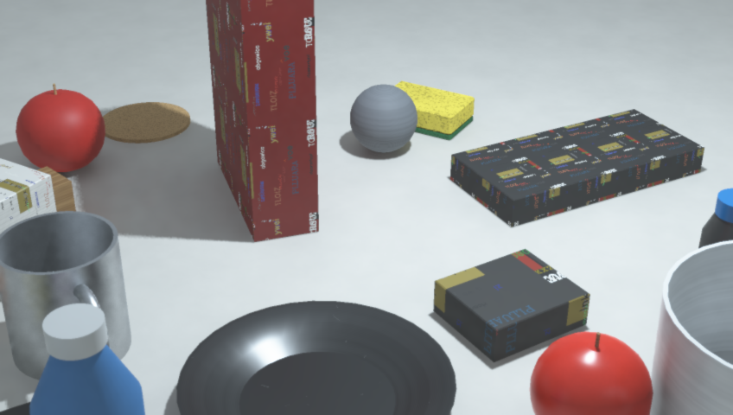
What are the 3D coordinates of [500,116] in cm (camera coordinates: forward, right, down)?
(112.7, 14.2, -9.7)

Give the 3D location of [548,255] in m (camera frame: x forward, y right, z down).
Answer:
(0.885, 0.152, 0.040)

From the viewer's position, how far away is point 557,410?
2.129 ft

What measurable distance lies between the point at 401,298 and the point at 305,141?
153 millimetres

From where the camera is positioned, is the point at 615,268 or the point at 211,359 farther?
the point at 615,268

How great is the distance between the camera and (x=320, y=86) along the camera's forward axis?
1.196 meters

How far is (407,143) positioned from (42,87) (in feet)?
1.407

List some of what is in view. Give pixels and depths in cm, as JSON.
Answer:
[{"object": "sponge", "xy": [439, 110], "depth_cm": 107.3}, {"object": "box", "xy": [510, 303], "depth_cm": 77.2}]

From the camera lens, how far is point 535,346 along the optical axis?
0.776m

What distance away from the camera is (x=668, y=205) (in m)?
0.960

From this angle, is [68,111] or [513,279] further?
[68,111]

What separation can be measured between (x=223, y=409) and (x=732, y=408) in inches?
12.58

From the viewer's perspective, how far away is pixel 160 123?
3.607 ft

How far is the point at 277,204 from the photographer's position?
2.921 feet

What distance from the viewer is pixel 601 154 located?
0.987m

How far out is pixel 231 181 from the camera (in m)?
0.969

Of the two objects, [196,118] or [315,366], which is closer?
[315,366]

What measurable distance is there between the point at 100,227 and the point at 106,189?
0.747 feet
